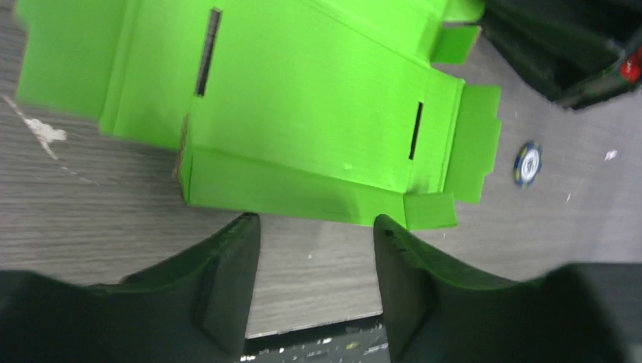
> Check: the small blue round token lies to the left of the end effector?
No
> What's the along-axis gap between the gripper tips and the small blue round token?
10.5 cm
